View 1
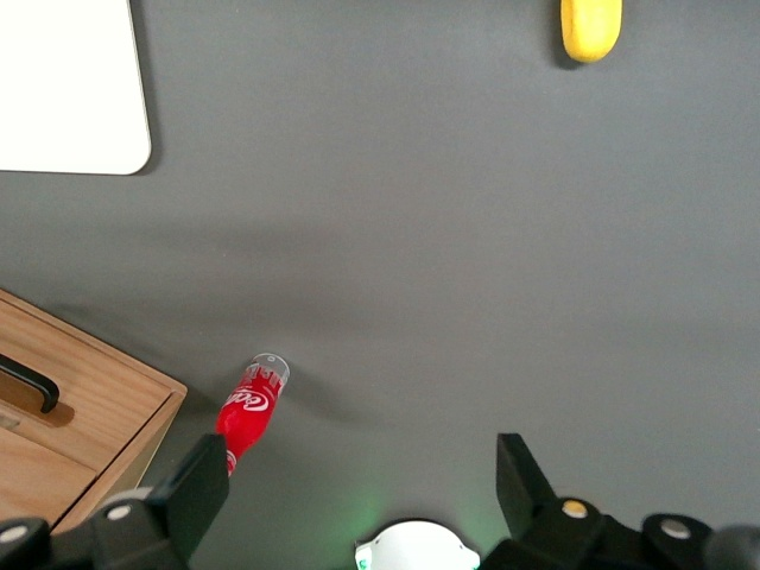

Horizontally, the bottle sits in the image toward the left.
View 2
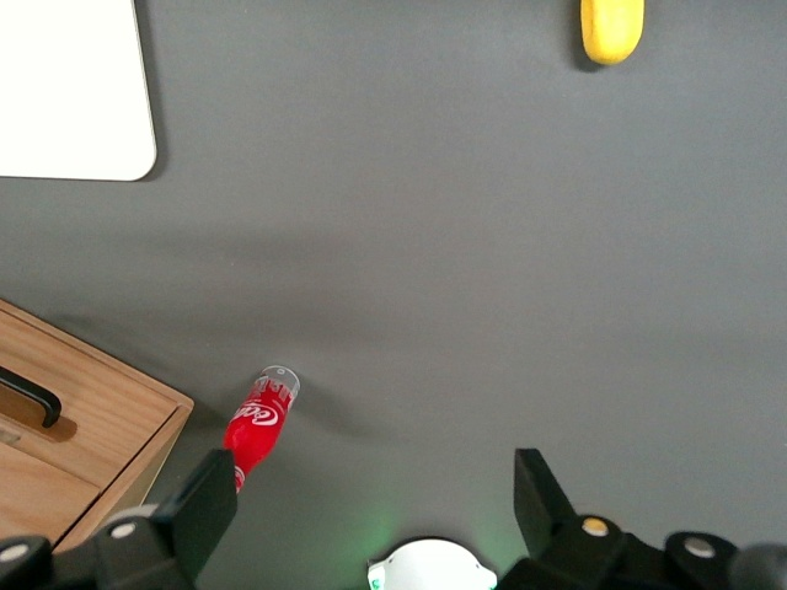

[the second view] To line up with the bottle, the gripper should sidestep left.
